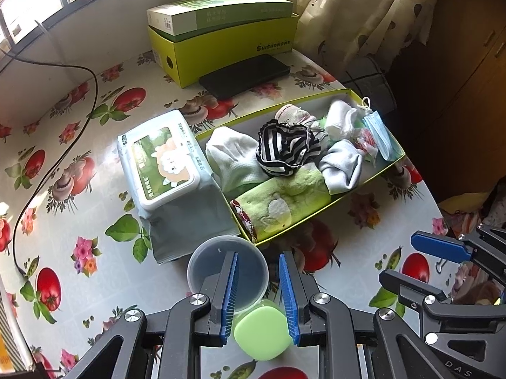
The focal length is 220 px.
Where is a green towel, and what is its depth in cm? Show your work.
Position in the image: (280, 201)
Opposite edges: (270, 179), (295, 223)
Apparent size = √((295 - 270)² + (223 - 179)²) = 51 px
Real size ≈ 5.5 cm
Depth = focal length × real size / apparent size = 220 × 5.5 / 51 = 23.7 cm
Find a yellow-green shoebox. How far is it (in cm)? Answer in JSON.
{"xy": [189, 59], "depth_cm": 28.2}
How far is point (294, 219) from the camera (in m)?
0.235
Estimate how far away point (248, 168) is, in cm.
23.7
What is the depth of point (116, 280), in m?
0.212
